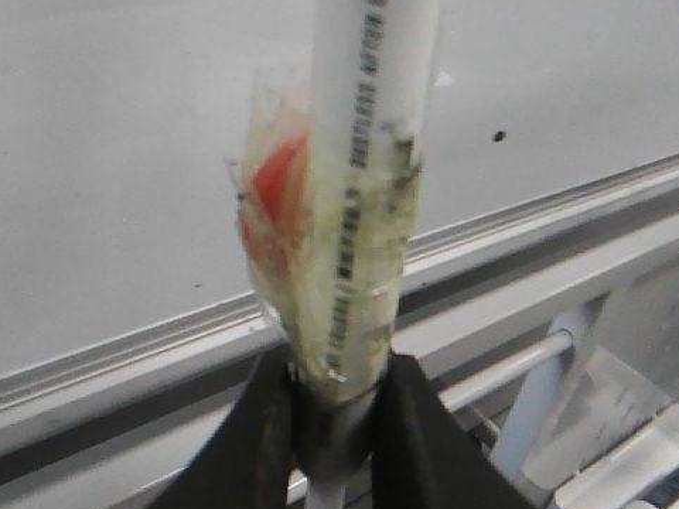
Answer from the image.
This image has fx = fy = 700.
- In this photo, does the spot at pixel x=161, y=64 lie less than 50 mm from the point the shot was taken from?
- no
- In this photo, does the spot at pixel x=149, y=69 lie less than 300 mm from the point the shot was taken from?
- yes
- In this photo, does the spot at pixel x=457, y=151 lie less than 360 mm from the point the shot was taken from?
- yes
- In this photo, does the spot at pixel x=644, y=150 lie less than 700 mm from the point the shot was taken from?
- yes
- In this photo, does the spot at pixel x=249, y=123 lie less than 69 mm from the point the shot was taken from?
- no
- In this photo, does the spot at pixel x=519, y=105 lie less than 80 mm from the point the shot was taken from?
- no
